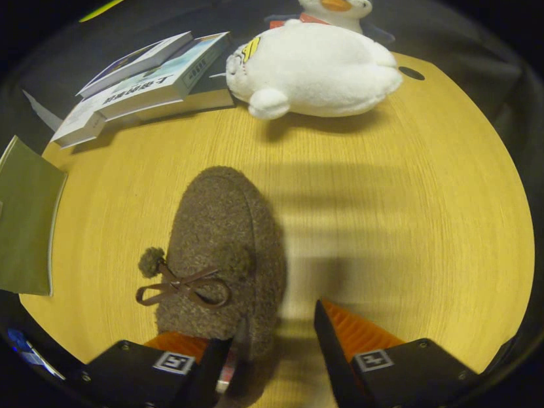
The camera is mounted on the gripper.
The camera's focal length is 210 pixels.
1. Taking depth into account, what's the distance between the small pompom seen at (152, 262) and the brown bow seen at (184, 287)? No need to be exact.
3cm.
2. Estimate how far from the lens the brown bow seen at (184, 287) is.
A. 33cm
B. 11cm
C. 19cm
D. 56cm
B.
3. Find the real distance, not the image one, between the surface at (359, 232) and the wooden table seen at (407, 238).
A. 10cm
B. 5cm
B.
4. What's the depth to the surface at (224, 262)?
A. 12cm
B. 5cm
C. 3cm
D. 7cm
A.
